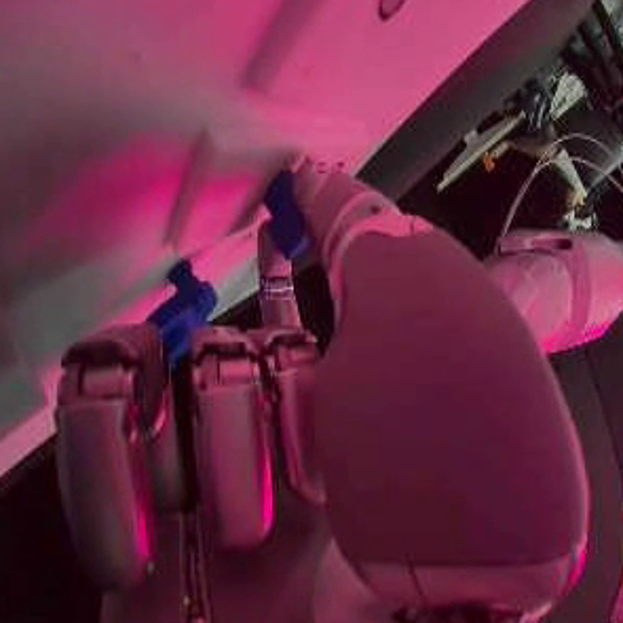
Which one is farther, camera-wise: the board @ column 161, row 47 or the surface at column 224, row 250? surface at column 224, row 250
which is nearer, the surface at column 208, row 265 or the surface at column 229, row 102 surface at column 229, row 102
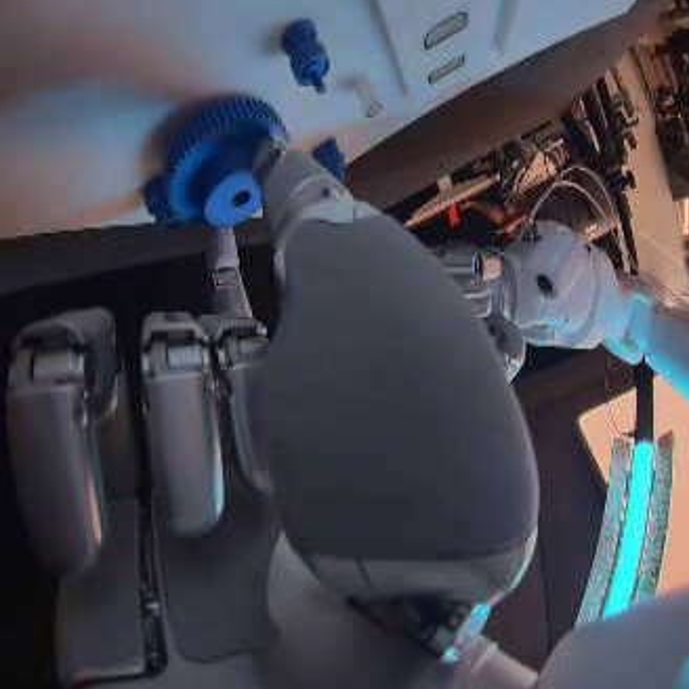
Which one is farther, camera-wise: the peg @ column 305, row 53 or the surface at column 425, row 127? surface at column 425, row 127
which is nearer, the surface at column 145, row 61 or the surface at column 103, row 206 surface at column 145, row 61
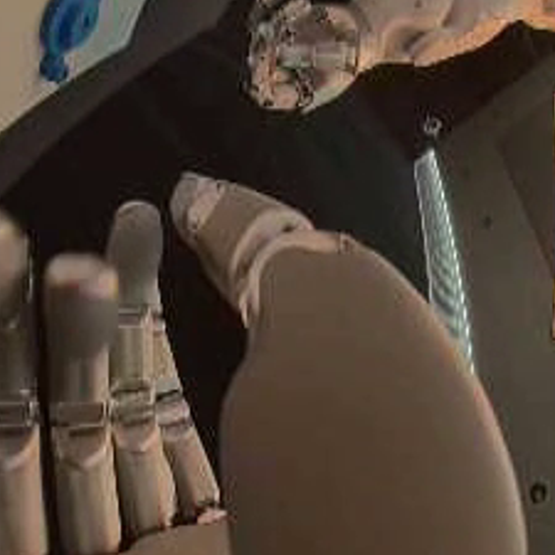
Which one is farther, camera-wise: the surface at column 55, row 112 or the surface at column 16, row 82? surface at column 55, row 112
which is nearer, the disc @ column 70, row 11 or the surface at column 11, row 161 disc @ column 70, row 11
